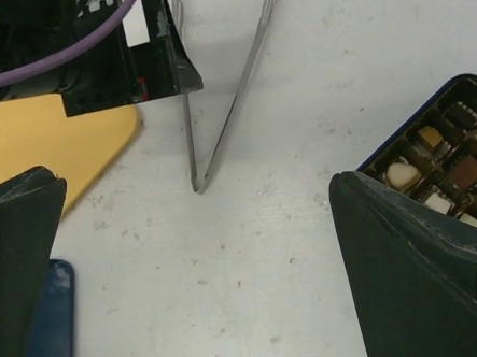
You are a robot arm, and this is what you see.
fingertip-to-compartmented box located at column 474, row 156 lateral offset (centimetres; positive means right)	26.3
